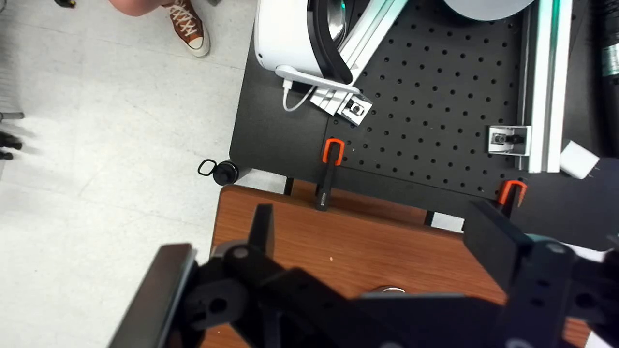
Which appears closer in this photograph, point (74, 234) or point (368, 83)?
point (368, 83)

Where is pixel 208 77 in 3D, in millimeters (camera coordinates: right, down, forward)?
(-356, -347, 1254)

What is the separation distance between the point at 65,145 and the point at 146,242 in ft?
1.54

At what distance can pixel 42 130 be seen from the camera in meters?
1.33

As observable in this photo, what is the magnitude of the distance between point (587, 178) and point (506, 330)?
56.9 cm

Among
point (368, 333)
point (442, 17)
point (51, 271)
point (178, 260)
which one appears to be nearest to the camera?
point (368, 333)

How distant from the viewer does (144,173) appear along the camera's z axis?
52.60 inches

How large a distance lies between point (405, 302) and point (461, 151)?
18.52 inches

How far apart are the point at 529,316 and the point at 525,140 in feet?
1.58

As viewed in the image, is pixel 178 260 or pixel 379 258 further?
pixel 379 258

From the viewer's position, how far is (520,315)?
79 millimetres

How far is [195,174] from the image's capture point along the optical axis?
52.04 inches

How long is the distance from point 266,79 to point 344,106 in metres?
0.12

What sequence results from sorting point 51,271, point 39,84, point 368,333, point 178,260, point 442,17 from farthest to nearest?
point 51,271 → point 39,84 → point 442,17 → point 178,260 → point 368,333

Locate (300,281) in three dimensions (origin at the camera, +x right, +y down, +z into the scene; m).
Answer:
(-0.002, 0.028, 0.092)

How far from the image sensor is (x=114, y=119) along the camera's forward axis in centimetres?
130.8

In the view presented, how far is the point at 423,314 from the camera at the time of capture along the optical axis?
0.09 m

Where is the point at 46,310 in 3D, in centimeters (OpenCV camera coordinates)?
(-107.9, 55.5, 145.6)

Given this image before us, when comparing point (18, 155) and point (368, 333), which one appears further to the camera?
point (18, 155)

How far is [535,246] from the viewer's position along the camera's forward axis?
0.392ft

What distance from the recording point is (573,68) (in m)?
0.49

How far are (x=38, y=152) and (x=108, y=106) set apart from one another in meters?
0.34

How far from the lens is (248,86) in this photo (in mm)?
537
